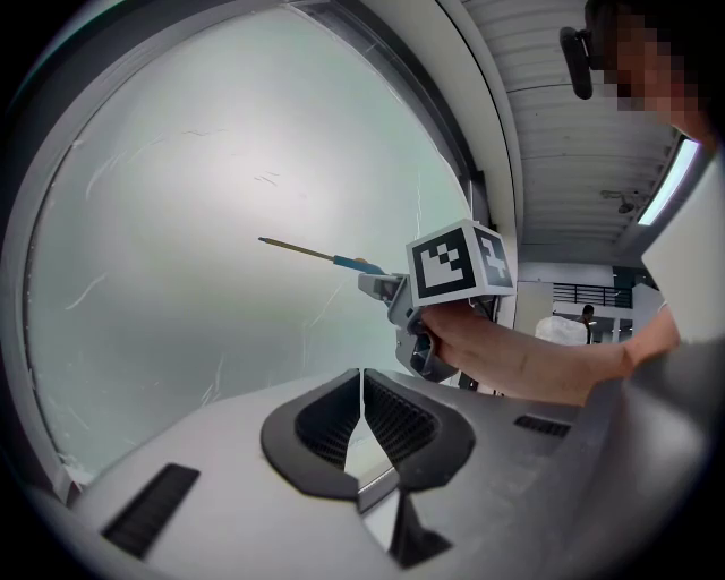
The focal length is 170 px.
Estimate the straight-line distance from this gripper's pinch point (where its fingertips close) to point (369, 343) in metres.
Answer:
0.300

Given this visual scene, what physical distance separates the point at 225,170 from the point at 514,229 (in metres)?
2.676

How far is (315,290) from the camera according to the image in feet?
0.963

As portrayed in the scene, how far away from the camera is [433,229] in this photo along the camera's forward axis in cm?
61.2

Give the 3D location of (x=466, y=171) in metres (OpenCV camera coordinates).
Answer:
(0.933, -1.024, 1.189)

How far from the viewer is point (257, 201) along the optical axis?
0.703 feet

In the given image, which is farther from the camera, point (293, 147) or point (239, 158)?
point (293, 147)

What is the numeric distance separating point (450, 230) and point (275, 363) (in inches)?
11.66

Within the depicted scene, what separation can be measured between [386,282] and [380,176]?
1.108 feet

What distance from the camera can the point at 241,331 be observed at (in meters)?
0.213

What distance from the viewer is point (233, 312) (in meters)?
0.205

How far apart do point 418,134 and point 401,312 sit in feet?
2.556

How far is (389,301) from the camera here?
0.687 ft

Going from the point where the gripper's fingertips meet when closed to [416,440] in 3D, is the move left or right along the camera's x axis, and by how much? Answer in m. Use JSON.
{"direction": "right", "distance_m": 0.018}

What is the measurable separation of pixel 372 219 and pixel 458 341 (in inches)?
12.54

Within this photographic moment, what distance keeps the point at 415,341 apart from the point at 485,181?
1.916 m

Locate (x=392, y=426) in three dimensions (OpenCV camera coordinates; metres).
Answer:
(0.017, 0.073, 0.075)

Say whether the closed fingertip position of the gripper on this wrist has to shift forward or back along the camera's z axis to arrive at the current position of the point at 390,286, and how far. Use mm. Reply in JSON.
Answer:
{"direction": "forward", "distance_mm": 91}

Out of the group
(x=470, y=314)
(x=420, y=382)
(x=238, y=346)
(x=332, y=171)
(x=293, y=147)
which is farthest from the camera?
(x=332, y=171)

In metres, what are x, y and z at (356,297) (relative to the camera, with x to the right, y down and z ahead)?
(-0.007, 0.020, 0.360)

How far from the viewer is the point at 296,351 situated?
10.72 inches

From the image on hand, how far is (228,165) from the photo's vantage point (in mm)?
176

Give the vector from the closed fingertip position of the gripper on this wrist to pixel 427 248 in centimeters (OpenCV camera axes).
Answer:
(5.4, -8.9, 3.8)

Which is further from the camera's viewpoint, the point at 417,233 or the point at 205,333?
the point at 417,233

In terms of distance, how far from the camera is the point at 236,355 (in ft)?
0.677

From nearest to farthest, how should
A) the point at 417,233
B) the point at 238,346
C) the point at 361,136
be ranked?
the point at 238,346 → the point at 361,136 → the point at 417,233

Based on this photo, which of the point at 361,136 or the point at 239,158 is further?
the point at 361,136
